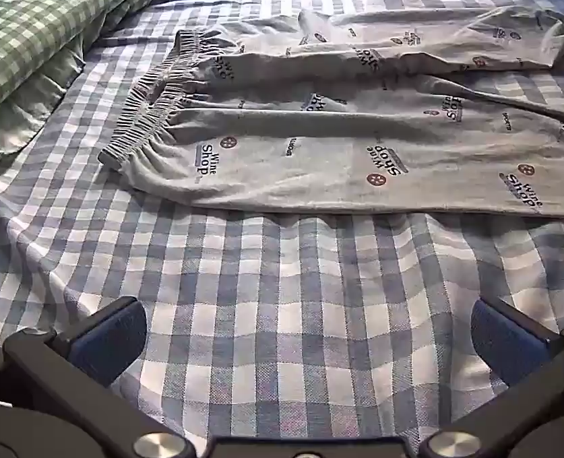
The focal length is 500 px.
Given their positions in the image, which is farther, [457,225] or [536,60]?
[536,60]

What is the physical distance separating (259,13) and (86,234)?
44.1 cm

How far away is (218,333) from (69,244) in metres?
0.159

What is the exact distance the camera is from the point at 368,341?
13.24 inches

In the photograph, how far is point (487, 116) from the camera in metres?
0.494

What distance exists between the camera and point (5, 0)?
20.66 inches

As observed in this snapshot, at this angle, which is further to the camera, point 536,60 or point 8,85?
point 536,60

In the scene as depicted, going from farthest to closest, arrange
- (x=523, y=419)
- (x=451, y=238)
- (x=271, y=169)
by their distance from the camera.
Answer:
(x=271, y=169) > (x=451, y=238) > (x=523, y=419)

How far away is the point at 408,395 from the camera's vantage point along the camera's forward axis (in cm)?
28.2

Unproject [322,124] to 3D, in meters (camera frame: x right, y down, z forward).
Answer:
(0.039, -0.101, 0.485)

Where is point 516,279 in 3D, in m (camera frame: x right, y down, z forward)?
(0.178, 0.042, 0.357)

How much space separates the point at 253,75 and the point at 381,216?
0.229 m

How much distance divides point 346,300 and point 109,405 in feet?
0.972

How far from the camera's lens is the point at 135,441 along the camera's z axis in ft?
0.212

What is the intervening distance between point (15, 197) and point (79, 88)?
0.611 ft

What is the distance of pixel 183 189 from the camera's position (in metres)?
0.427

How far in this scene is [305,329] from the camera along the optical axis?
339 millimetres

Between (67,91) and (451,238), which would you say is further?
(67,91)

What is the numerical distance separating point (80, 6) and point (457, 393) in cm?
59.9

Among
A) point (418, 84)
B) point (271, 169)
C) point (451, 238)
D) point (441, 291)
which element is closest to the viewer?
point (441, 291)

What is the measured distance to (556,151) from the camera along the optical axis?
45.7cm

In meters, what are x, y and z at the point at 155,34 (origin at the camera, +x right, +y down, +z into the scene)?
(-0.181, -0.269, 0.659)

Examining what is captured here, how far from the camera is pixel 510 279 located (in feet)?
1.177
